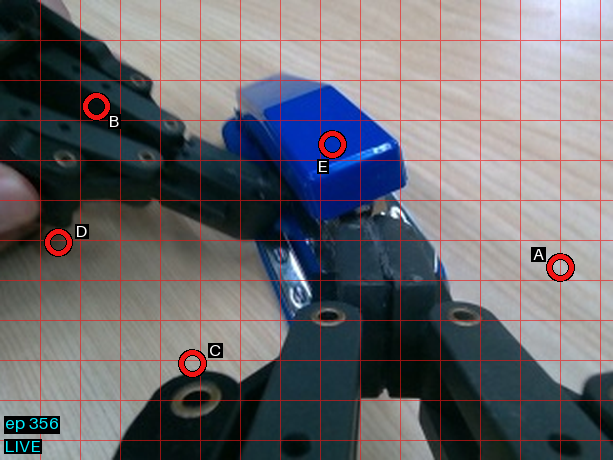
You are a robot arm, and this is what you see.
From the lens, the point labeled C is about 14.9cm away.
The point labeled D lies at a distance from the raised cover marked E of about 15.1cm.
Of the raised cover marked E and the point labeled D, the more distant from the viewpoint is the point labeled D.
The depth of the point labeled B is 14.1cm.
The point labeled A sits 14.3cm from the camera.
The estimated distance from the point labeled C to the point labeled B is 9.2cm.
